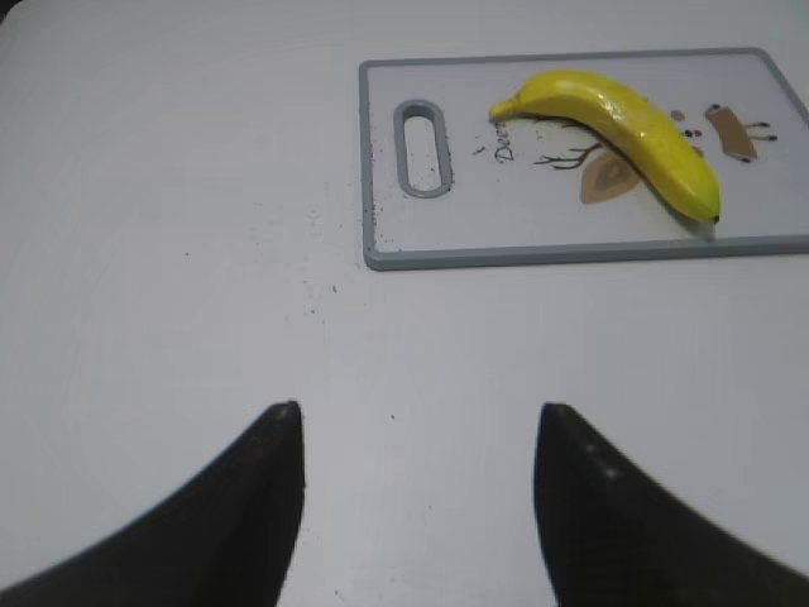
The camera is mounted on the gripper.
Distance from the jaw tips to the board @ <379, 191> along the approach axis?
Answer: 14.1 in.
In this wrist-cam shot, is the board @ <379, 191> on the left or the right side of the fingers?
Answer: Left.
